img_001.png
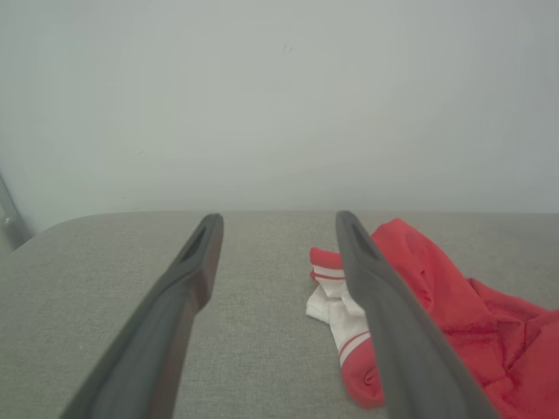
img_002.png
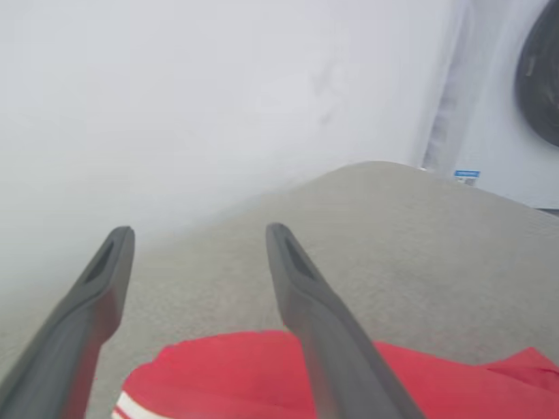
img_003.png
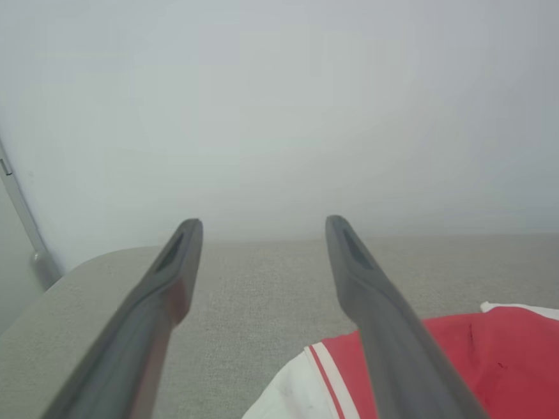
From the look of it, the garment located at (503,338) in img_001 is 234 mm from the camera.
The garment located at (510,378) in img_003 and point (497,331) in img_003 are 34 mm apart.
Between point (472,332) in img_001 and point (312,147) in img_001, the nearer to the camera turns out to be point (472,332) in img_001.
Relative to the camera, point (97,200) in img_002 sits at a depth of 451 mm.
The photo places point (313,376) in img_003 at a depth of 263 mm.
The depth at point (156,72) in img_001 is 536 mm.
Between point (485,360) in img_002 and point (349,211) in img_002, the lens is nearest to point (485,360) in img_002.
